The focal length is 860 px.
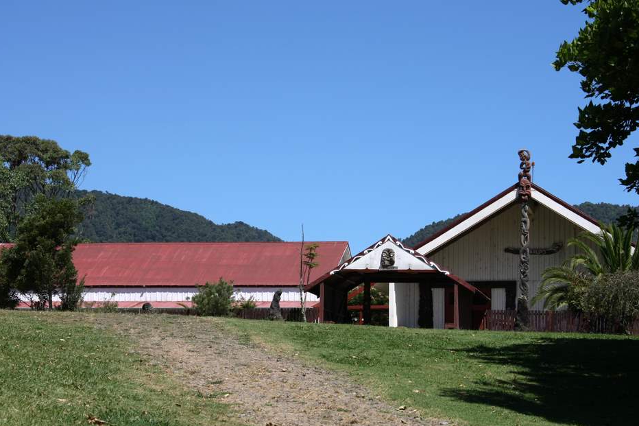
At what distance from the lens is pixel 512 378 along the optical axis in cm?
1792

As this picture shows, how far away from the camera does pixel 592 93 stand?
56.5ft

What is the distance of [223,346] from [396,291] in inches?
806

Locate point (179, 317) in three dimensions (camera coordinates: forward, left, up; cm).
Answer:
(2578, 416, -314)

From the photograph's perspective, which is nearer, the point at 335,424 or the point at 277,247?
the point at 335,424

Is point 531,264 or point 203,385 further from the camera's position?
point 531,264

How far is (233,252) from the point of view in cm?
5121

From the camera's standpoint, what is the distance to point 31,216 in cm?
3100

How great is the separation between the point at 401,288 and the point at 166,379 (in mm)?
25024

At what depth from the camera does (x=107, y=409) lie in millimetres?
11650

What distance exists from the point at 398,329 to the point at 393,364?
7.41 meters

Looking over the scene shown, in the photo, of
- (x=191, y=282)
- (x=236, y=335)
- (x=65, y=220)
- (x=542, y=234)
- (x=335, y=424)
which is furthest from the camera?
(x=191, y=282)

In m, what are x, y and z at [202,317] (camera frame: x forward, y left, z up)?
(26.93, 3.65, -3.26)

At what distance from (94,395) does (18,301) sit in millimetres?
22495

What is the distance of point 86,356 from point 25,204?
55.6 m

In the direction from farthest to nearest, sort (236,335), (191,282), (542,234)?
(191,282), (542,234), (236,335)

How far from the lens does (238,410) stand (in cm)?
1307

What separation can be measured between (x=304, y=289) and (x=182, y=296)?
638 inches

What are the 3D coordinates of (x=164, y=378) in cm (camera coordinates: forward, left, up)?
(1507, 271, -289)

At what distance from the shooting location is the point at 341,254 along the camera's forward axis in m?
49.9

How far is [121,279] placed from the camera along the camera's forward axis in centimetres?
4851

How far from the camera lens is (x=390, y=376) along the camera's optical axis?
1714 centimetres

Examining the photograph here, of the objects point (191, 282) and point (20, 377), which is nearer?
point (20, 377)
